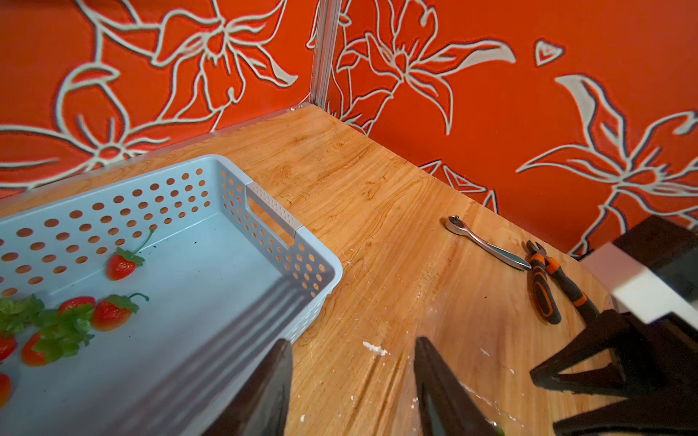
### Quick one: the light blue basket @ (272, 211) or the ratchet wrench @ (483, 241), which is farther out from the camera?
The ratchet wrench.

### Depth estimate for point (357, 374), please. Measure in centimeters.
About 24.4 cm.

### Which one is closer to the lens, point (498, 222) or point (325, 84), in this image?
Point (498, 222).

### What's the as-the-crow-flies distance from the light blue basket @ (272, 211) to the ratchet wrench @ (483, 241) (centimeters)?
About 35.1 cm.

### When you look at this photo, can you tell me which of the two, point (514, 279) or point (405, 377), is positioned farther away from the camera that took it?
Point (514, 279).

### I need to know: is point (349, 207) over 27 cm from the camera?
Yep.

